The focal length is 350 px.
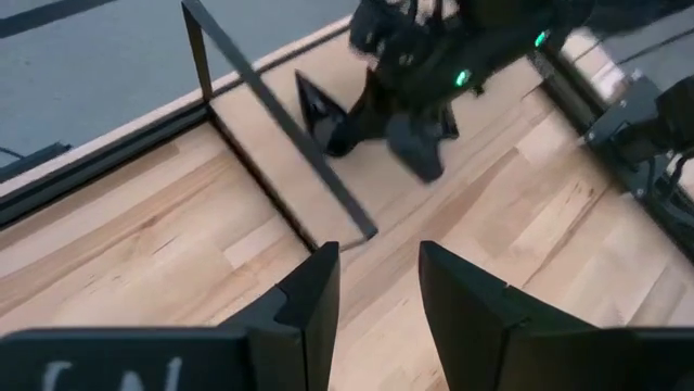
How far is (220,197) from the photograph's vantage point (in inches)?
14.86

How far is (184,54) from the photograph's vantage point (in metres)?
1.296

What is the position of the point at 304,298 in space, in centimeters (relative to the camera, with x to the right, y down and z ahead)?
(-0.9, 1.9, 6.9)

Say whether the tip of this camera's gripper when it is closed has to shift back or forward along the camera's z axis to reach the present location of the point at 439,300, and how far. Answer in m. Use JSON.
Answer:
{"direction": "back", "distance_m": 0.022}

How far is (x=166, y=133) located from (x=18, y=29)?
131.5 cm

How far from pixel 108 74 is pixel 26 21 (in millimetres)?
315

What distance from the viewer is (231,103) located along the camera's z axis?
362 millimetres

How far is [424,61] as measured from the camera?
0.265 m

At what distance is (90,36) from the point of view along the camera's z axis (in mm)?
1223

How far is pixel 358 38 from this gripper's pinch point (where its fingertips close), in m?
0.199

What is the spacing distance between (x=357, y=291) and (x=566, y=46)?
0.540m

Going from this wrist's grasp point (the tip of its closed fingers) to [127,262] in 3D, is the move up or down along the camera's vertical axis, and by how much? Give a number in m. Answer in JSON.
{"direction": "down", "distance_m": 0.042}

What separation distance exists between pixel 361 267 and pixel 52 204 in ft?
1.030

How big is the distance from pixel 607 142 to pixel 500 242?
249mm

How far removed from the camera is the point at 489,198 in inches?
18.35

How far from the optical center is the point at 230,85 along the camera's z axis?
1.242 feet

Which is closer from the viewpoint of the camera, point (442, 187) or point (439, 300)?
point (439, 300)

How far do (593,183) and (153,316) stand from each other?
601 mm

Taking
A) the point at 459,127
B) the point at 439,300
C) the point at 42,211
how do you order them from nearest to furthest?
the point at 439,300
the point at 42,211
the point at 459,127

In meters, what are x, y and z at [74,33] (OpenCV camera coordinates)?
(-0.961, -0.579, 1.212)

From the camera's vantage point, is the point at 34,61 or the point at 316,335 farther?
the point at 34,61

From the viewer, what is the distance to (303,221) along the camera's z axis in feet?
1.139

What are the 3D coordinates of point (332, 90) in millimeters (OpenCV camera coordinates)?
(-20, -122, 396)

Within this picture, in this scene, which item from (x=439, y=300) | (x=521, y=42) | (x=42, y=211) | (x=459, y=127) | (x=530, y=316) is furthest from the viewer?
(x=459, y=127)

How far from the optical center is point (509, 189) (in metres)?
0.479

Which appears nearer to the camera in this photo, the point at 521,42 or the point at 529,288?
the point at 521,42

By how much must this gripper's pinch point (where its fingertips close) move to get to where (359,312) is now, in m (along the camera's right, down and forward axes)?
(0.001, 0.103, 0.271)
